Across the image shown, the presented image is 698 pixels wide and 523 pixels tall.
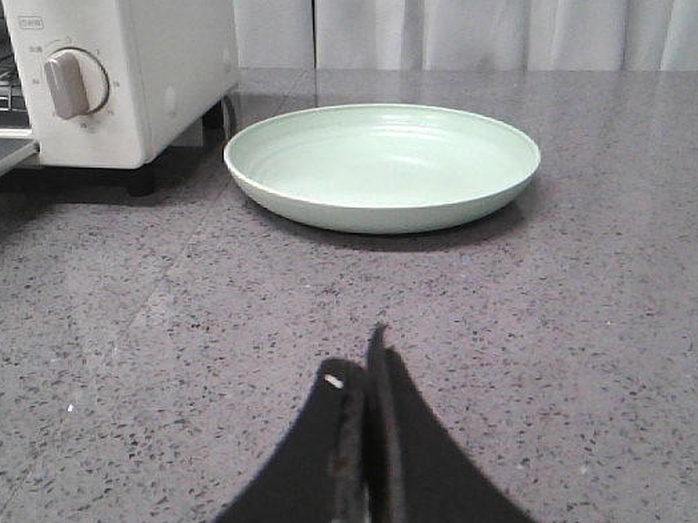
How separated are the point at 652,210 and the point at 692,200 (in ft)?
0.113

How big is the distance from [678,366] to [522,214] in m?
0.145

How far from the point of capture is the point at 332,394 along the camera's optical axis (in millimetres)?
98

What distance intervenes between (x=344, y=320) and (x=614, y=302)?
0.407ft

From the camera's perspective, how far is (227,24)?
50.6 cm

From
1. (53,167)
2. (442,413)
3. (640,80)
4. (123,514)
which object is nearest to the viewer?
(123,514)

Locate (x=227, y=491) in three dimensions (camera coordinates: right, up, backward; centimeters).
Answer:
(-3.8, -7.1, -21.0)

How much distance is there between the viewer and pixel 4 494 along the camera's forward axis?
210mm

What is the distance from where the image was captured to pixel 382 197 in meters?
0.402

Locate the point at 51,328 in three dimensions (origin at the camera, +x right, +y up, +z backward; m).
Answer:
(-0.129, -0.029, -0.289)

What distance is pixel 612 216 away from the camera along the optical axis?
0.384 metres

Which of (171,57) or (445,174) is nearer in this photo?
(171,57)

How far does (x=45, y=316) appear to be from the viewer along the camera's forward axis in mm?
297

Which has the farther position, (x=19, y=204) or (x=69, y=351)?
(x=19, y=204)

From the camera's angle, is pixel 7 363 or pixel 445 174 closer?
pixel 7 363

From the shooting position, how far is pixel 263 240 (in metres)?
0.362

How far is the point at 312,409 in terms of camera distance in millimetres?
94

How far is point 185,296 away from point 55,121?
0.474 feet

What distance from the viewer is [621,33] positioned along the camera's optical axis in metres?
0.694

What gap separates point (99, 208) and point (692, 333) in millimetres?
327

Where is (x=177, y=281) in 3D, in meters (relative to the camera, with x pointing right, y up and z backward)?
(-0.084, -0.010, -0.324)

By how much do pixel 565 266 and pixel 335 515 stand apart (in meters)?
0.285

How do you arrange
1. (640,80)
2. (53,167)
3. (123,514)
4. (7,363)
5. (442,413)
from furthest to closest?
1. (640,80)
2. (53,167)
3. (7,363)
4. (442,413)
5. (123,514)
